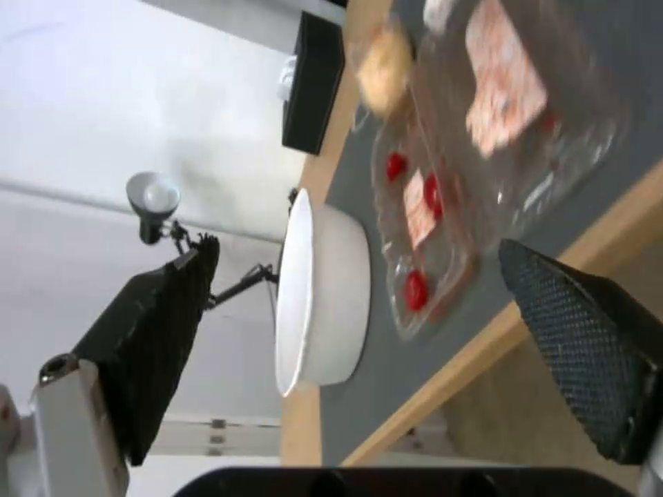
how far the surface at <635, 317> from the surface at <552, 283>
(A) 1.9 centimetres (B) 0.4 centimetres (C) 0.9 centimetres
A
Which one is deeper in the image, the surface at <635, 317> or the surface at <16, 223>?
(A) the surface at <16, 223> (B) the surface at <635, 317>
A
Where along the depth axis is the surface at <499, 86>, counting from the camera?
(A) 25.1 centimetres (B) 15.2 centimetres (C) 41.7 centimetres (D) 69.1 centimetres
A
